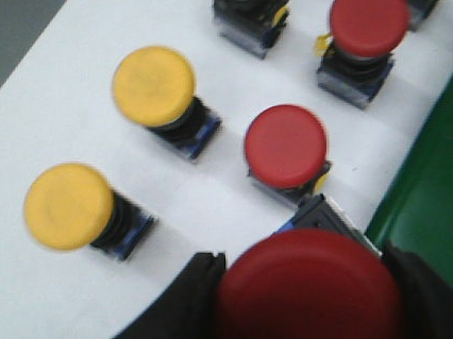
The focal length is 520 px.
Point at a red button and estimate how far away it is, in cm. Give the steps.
Position in the image: (308, 323)
Edge pixels: (214, 332), (402, 332)
Apparent size = 402 − 214 = 188 px
Real size ≈ 3.7 cm
Distance from the camera = focal length × real size ÷ apparent size = 520 × 3.7 ÷ 188 = 10.2 cm
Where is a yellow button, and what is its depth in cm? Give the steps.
Position in the image: (70, 199)
Edge pixels: (24, 206), (113, 206)
Apparent size = 113 − 24 = 89 px
Real size ≈ 3.7 cm
Distance from the camera = focal length × real size ÷ apparent size = 520 × 3.7 ÷ 89 = 21.6 cm
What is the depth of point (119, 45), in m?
0.321
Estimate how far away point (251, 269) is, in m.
0.103
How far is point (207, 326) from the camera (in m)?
0.102
